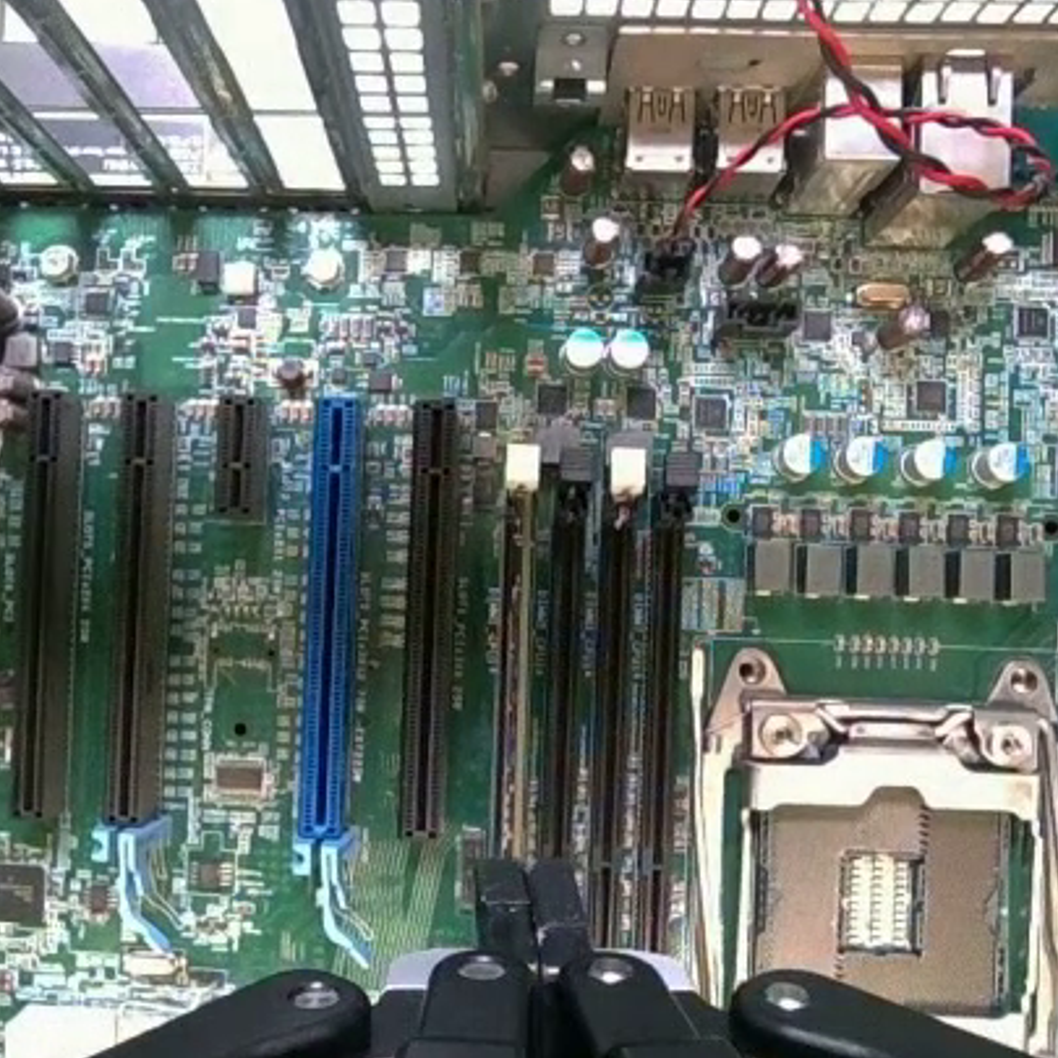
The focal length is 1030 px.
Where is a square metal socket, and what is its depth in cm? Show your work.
Pixel: (886, 863)
Edge pixels: (746, 840), (1033, 852)
Apparent size = √((1033 - 746)² + (852 - 840)²) = 287 px
True size ≈ 6.0 cm
Distance from the camera = focal length × true size / apparent size = 1030 × 6.0 / 287 = 21.5 cm
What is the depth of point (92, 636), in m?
0.221
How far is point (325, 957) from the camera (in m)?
0.218
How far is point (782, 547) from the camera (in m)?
0.211
